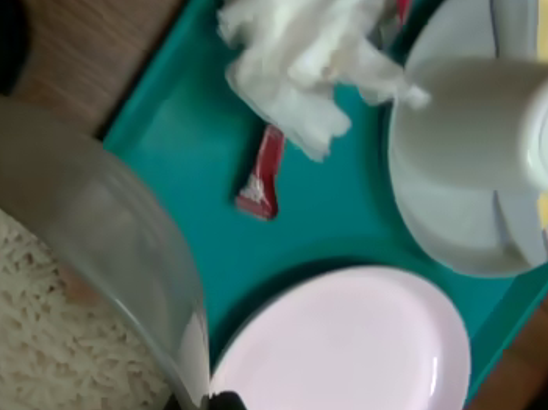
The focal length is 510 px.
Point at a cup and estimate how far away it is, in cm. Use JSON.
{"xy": [517, 128], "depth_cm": 21.7}
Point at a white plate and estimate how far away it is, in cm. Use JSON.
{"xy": [344, 365], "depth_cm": 32.9}
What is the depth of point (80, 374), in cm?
13.4
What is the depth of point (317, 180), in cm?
29.0
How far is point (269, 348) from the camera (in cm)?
30.9
